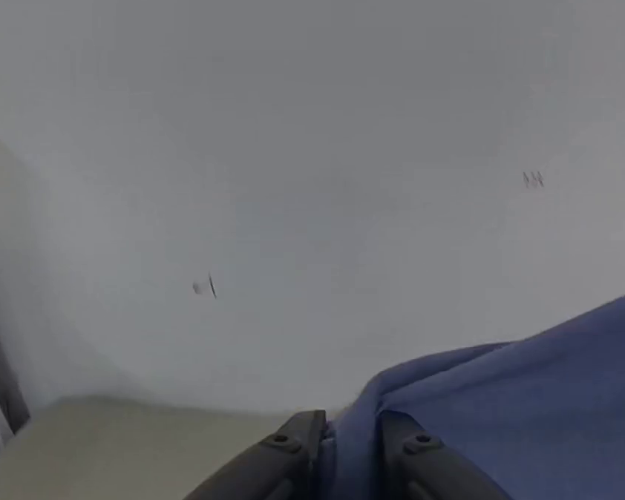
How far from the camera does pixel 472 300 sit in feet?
2.561

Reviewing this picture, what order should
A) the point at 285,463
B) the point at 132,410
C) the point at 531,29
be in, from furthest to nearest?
the point at 132,410
the point at 531,29
the point at 285,463

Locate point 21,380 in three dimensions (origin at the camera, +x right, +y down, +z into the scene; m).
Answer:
(-0.809, 0.356, 0.957)

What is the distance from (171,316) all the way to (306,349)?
0.286 m

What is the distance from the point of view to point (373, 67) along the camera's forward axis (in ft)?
2.201

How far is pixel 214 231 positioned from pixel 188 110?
0.228m

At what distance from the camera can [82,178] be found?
0.771m

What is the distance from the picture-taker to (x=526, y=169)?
27.54 inches

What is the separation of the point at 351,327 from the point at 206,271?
0.303 m

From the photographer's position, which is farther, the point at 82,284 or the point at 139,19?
the point at 82,284

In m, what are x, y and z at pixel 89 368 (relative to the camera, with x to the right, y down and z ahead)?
(-0.542, 0.284, 0.910)

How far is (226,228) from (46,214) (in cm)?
42.0

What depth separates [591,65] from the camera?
627 mm

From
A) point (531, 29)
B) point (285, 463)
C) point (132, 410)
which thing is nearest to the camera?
point (285, 463)

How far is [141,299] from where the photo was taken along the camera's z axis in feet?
2.752

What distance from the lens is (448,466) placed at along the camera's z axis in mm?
79

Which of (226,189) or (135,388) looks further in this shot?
(135,388)

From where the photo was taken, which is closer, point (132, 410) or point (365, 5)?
point (365, 5)

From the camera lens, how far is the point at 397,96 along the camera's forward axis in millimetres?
682

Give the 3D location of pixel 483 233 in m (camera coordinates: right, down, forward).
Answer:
(0.318, -0.031, 0.741)

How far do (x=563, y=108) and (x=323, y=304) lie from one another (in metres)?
0.593

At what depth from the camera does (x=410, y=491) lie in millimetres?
75

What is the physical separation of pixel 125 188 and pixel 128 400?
1.556 ft
